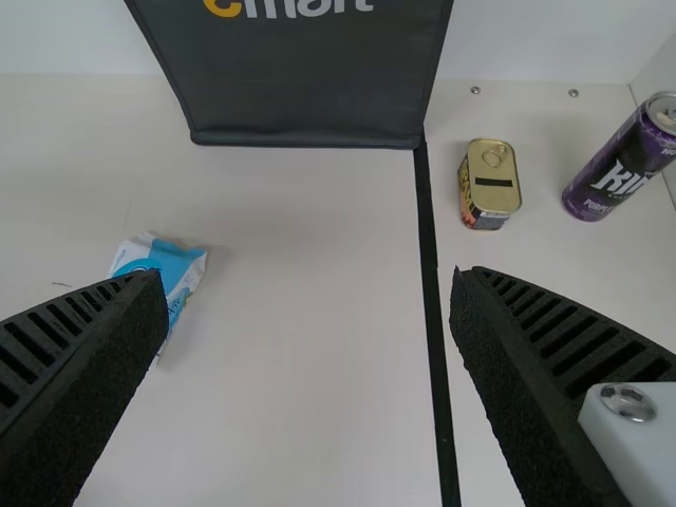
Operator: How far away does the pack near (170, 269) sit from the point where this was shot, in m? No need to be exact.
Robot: Roughly 0.42 meters.
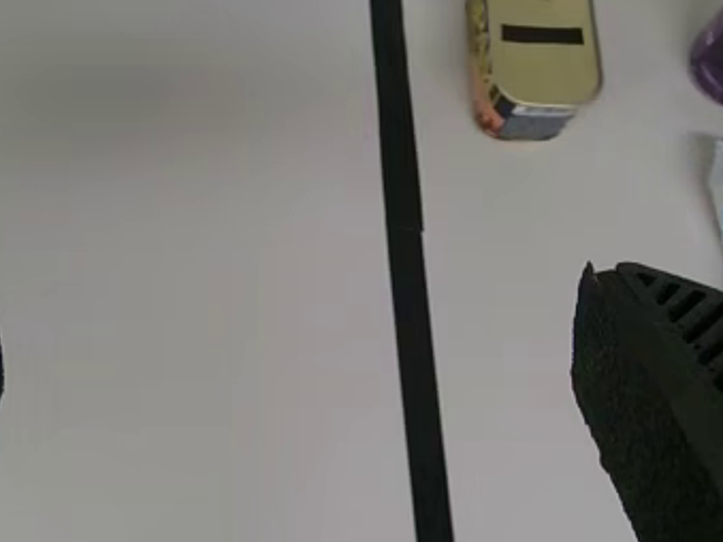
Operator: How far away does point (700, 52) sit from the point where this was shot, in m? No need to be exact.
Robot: Roughly 0.46 meters.
